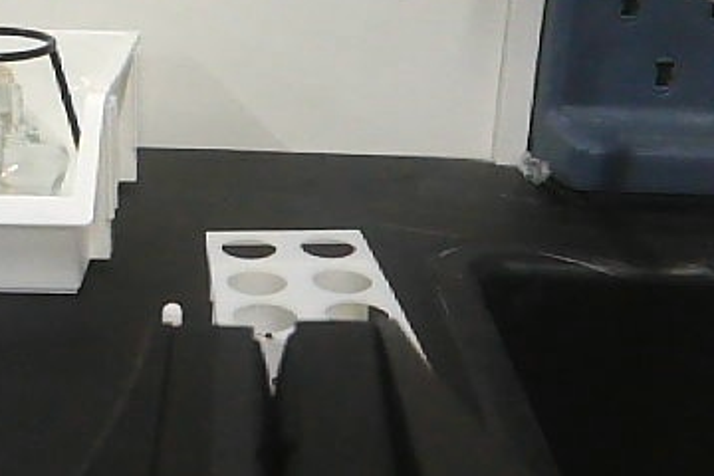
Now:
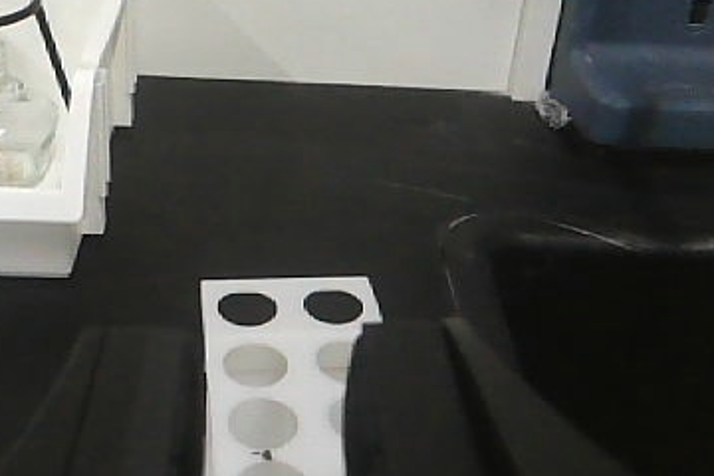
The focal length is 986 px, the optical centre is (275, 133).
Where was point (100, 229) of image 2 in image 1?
[106, 254]
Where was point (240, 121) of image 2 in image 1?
[239, 180]
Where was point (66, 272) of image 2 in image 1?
[75, 288]
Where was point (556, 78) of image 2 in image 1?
[536, 141]
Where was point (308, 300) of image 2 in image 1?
[304, 245]
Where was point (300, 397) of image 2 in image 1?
[298, 305]
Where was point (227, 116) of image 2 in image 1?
[226, 176]
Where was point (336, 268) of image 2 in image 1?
hidden
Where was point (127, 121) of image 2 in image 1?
[132, 177]
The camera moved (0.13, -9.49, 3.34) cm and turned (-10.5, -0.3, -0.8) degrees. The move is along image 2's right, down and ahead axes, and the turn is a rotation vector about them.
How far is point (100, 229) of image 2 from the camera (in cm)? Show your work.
Same point in image 1: (106, 254)
Lens distortion: small
Corrected for the turn = (106, 254) rotated by (10.5, 0.3, 0.8) degrees = (112, 70)
Parallax in y = 70 - 229 = -159 px
Pixels from centre = 70 - 133 = -63 px
Depth = (focal length * move down - pixels from centre * move ahead) / parallax = (986 * (-9.49) - (-63) * 3.34) / (-159) = (-9357.14 - (-210.42)) / (-159) = -9146.72 / (-159) = 57.5 cm
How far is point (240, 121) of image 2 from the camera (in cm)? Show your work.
Same point in image 1: (239, 180)
Lens distortion: small
Corrected for the turn = (239, 180) rotated by (10.5, 0.3, 0.8) degrees = (245, -2)
Parallax in y = -2 - 121 = -123 px
Pixels from centre = -2 - 133 = -135 px
Depth = (focal length * move down - pixels from centre * move ahead) / parallax = (986 * (-9.49) - (-135) * 3.34) / (-123) = (-9357.14 - (-450.9)) / (-123) = -8906.24 / (-123) = 72.4 cm
